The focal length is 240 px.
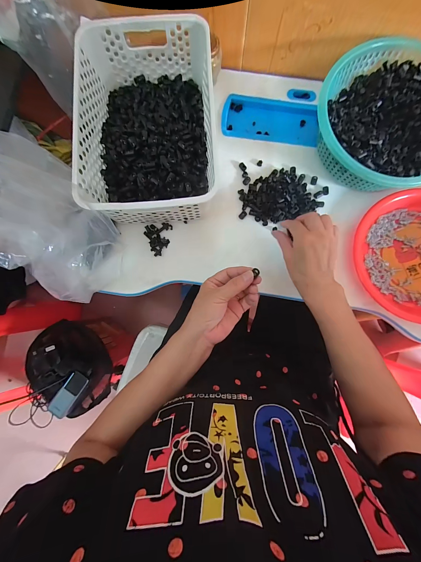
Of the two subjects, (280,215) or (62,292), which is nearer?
(62,292)

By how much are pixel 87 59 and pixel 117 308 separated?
0.869 metres

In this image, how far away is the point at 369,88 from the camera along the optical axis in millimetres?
426

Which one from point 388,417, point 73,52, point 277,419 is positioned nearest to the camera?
point 277,419

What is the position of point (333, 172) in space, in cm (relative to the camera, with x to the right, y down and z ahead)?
(22.5, -19.9, 43.6)

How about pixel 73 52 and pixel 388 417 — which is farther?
pixel 73 52

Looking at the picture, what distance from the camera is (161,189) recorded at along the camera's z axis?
0.399m

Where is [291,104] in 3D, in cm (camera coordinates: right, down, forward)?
(16.7, -36.5, 49.3)

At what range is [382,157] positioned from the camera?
1.252ft

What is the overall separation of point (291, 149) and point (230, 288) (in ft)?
1.116

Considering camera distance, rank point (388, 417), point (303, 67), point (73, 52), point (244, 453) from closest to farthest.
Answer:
point (244, 453), point (388, 417), point (73, 52), point (303, 67)

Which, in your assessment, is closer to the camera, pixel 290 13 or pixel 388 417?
pixel 388 417

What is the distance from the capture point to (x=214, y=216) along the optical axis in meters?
0.443

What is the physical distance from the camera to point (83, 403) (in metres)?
0.710

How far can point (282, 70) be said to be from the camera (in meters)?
0.492

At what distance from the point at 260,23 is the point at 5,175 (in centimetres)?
48.9

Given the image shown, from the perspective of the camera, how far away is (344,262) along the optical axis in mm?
430

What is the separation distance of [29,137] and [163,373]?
19.19 inches

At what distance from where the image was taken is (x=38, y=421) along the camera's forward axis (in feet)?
2.357

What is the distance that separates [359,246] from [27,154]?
0.529 m

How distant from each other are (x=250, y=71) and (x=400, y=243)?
1.495ft

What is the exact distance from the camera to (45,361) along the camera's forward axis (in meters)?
0.667

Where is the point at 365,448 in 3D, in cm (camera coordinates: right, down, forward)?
(19.6, 21.2, 30.1)
